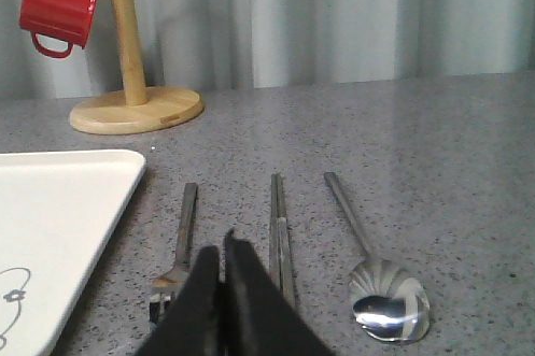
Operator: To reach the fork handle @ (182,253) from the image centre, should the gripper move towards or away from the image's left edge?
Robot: towards
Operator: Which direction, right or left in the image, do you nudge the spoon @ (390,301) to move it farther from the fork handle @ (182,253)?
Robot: right
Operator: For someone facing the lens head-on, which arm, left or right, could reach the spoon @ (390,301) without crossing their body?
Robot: left
